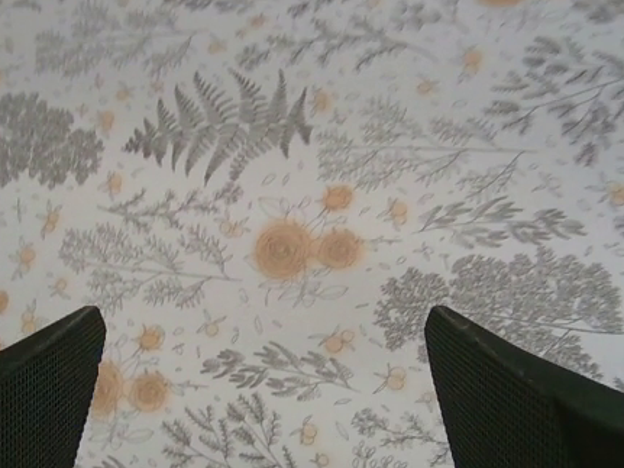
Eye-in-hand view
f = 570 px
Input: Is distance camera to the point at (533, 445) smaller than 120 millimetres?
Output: Yep.
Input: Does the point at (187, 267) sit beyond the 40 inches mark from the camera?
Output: Nope.
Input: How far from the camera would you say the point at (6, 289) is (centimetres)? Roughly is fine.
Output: Somewhere near 44 centimetres.
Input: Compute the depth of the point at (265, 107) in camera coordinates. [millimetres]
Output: 452 millimetres from the camera.
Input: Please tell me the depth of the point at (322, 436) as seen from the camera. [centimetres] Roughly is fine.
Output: It's about 38 centimetres away.
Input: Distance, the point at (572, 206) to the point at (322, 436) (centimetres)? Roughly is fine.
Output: About 23 centimetres.
